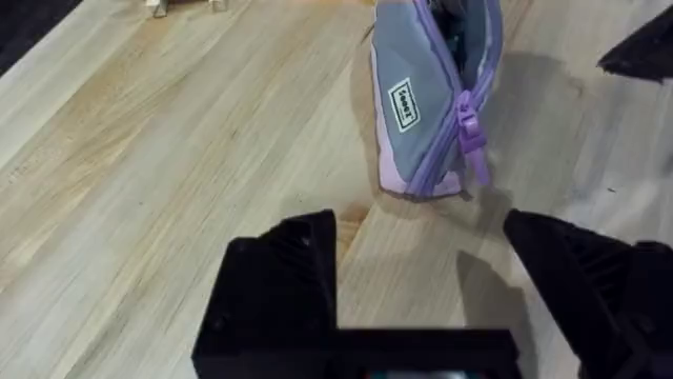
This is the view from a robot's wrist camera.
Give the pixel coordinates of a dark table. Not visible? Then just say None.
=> None
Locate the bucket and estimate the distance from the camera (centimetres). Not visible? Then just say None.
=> None
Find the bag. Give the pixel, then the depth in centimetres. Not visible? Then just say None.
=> <431, 100>, 27 centimetres
